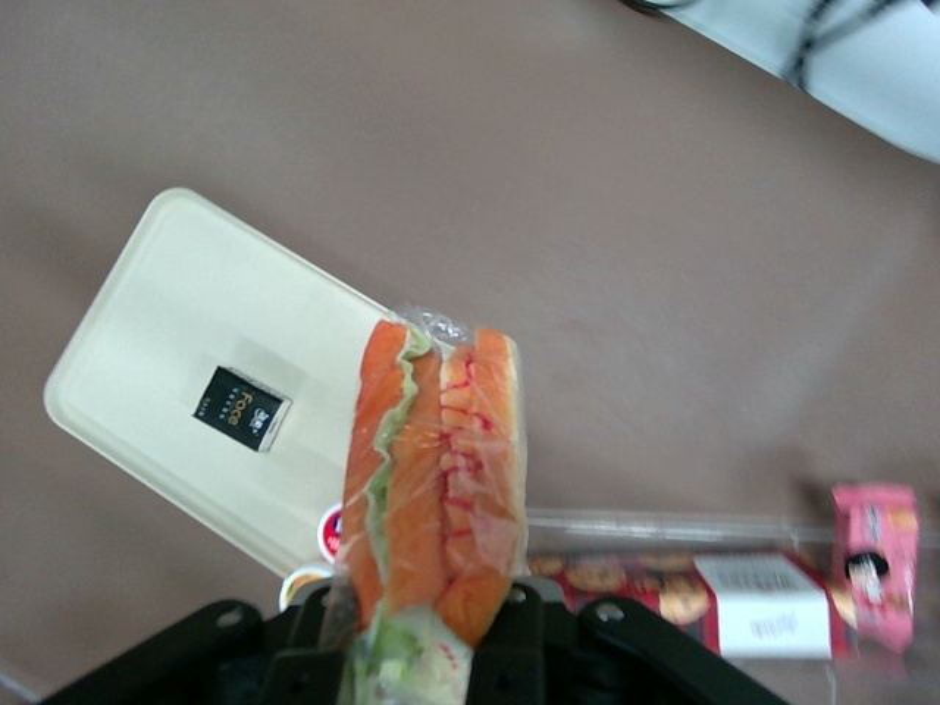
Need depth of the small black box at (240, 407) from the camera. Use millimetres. 515 millimetres
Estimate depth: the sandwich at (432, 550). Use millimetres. 111 millimetres
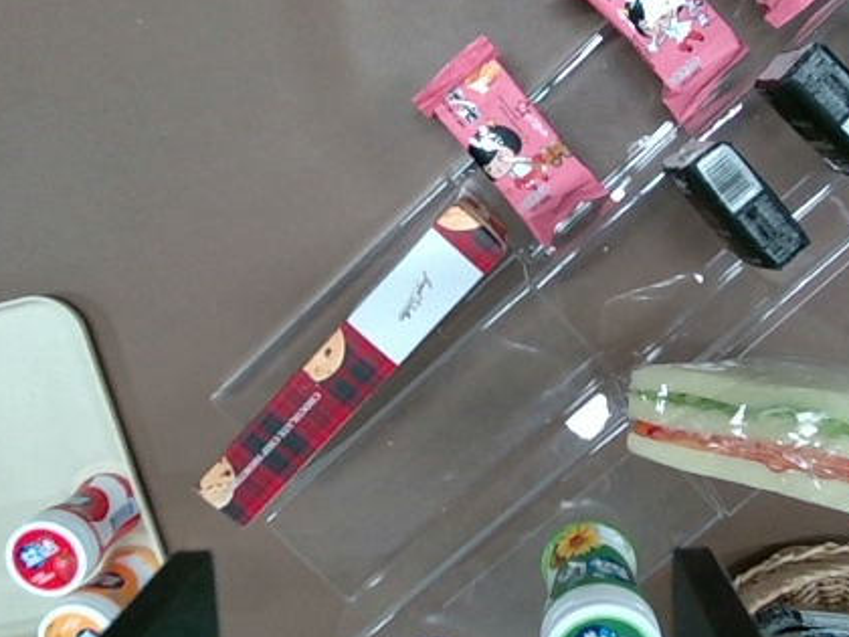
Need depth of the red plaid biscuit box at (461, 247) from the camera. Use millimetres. 434 millimetres
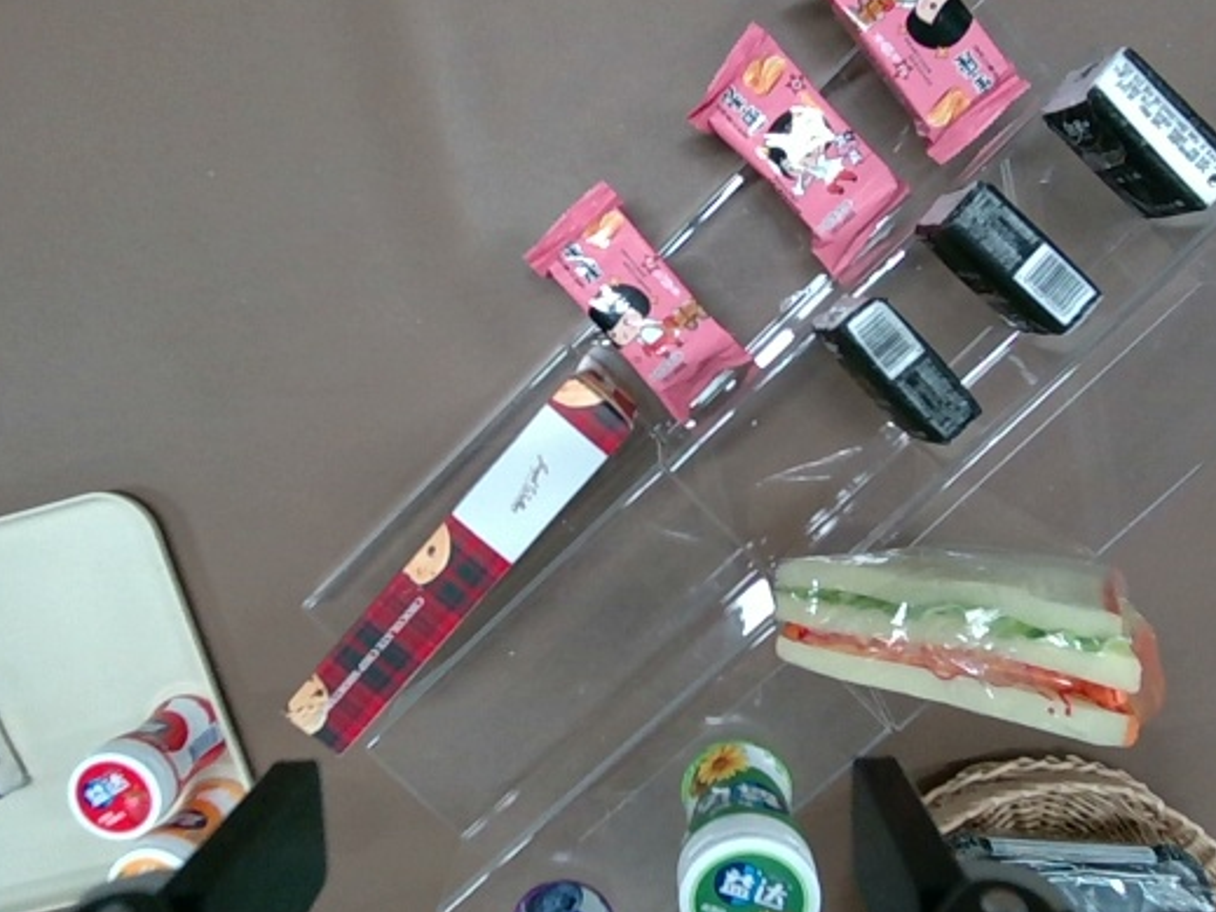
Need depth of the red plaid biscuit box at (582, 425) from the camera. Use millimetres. 437 millimetres
